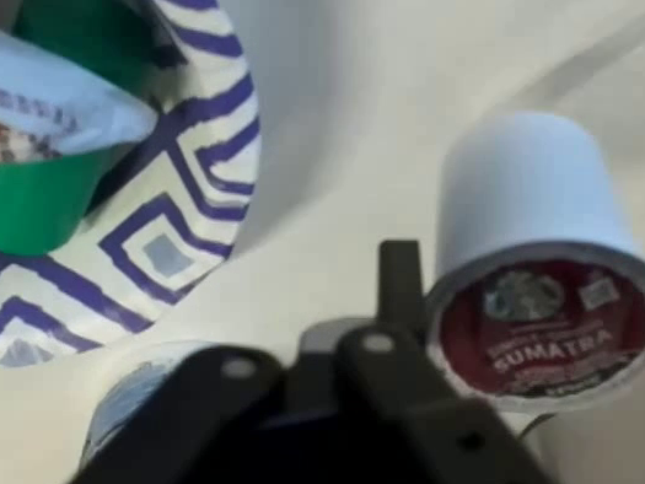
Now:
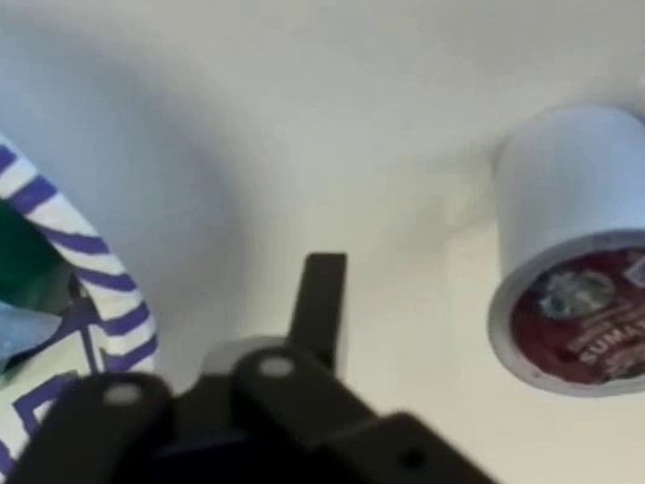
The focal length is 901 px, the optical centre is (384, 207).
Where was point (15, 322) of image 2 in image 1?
[119, 107]
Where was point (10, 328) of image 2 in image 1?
[116, 112]
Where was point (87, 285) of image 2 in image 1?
[192, 53]
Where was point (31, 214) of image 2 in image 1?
out of view
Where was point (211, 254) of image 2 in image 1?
[289, 65]
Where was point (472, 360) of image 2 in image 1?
hidden
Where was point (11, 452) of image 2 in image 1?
[104, 291]
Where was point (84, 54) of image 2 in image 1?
out of view
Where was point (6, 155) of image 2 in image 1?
out of view
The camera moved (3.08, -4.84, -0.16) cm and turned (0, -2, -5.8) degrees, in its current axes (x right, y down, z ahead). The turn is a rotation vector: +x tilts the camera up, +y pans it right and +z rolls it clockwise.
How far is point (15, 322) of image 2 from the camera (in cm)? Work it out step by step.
Match in image 1: (119, 107)
Lens distortion: small
With the camera's turn undone = (119, 107) rotated by (0, 2, 5.8) degrees = (164, 83)
Shift in y = 83 - 322 = -239 px
Pixels from centre = 83 - 207 = -124 px
Depth = (focal length * move down - pixels from centre * move ahead) / shift = (901 * (-4.84) - (-124) * (-0.16)) / (-239) = (-4360.84 - 19.84) / (-239) = -4380.68 / (-239) = 18.3 cm
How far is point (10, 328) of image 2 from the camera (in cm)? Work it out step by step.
Match in image 1: (116, 112)
Lens distortion: small
With the camera's turn undone = (116, 112) rotated by (0, 2, 5.8) degrees = (161, 88)
Shift in y = 88 - 328 = -240 px
Pixels from centre = 88 - 207 = -119 px
Depth = (focal length * move down - pixels from centre * move ahead) / shift = (901 * (-4.84) - (-119) * (-0.16)) / (-240) = (-4360.84 - 19.04) / (-240) = -4379.88 / (-240) = 18.2 cm
